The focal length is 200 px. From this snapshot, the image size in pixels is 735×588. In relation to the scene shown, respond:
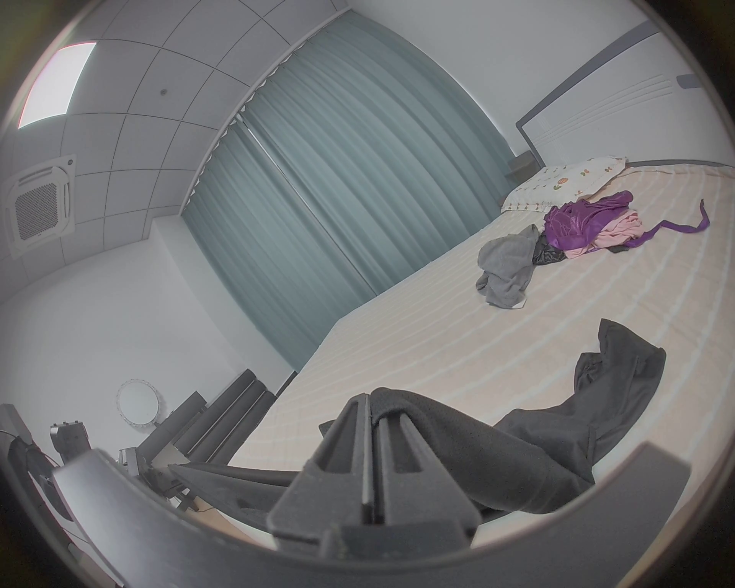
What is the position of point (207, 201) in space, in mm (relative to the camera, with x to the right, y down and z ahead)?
(-2009, -1169, 1926)

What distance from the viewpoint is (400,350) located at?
1.997 feet

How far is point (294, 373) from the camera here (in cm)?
255.7

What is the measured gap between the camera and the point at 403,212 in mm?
1536

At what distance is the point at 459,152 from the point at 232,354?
310.7 centimetres

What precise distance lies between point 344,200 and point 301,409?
5.109 feet

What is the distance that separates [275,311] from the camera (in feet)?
7.379

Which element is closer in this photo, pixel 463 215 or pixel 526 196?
pixel 526 196

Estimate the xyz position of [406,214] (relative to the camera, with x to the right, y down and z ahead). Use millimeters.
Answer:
(324, -656, 1535)

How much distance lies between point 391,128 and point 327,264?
1.321 metres

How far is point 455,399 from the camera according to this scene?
0.321 metres

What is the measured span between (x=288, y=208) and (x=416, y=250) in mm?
1266

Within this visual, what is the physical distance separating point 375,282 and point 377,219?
0.560 metres

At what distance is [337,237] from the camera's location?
1.739 metres

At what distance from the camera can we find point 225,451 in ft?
4.384

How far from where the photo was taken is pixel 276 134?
1.477m

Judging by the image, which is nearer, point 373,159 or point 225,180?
point 373,159

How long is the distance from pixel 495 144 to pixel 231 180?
2.617 meters

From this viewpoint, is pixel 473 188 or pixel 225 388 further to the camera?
pixel 225 388

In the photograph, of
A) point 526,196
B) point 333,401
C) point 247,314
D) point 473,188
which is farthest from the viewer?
point 247,314

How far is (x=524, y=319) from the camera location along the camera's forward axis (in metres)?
0.355

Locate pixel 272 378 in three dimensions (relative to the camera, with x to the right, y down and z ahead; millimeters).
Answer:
(-1208, 1066, 2281)

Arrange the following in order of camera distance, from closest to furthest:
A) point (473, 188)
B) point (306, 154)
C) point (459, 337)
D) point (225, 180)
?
point (459, 337)
point (473, 188)
point (306, 154)
point (225, 180)
